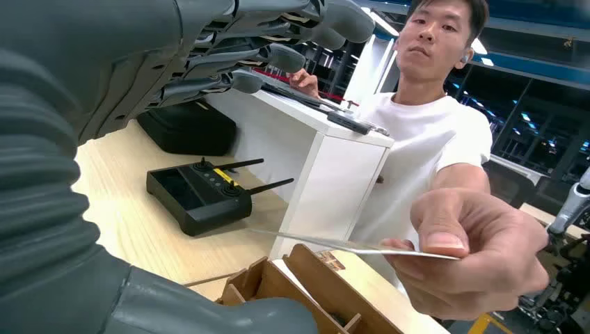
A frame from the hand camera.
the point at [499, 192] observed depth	943mm
